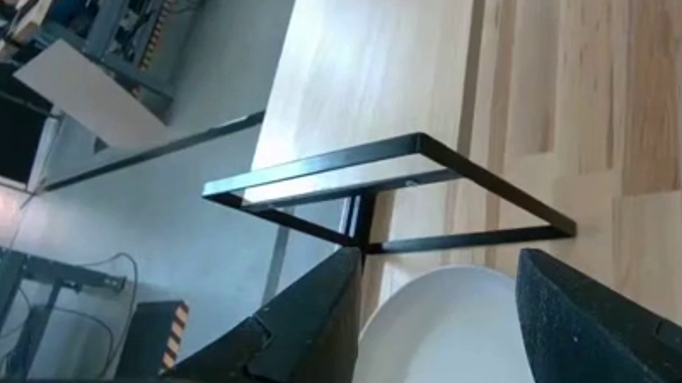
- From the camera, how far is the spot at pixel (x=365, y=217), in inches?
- 21.1 in or so.
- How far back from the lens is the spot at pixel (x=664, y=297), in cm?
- Close to 32.1 cm.
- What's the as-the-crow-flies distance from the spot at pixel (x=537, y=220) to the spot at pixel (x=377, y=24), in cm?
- 18.7 cm
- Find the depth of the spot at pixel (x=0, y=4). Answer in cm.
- About 335.8 cm.
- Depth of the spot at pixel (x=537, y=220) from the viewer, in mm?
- Depth: 406 mm.
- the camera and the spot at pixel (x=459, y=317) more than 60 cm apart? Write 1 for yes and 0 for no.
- 0
